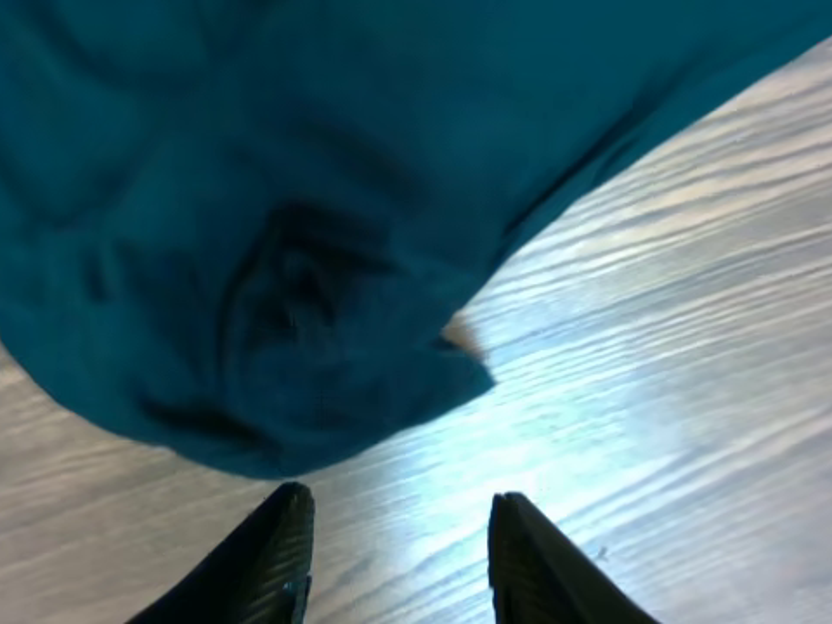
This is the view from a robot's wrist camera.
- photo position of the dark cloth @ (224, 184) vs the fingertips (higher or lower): higher
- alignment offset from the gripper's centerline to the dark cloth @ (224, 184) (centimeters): left 7 / up 2
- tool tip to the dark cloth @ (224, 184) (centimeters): 17
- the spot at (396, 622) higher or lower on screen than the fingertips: lower
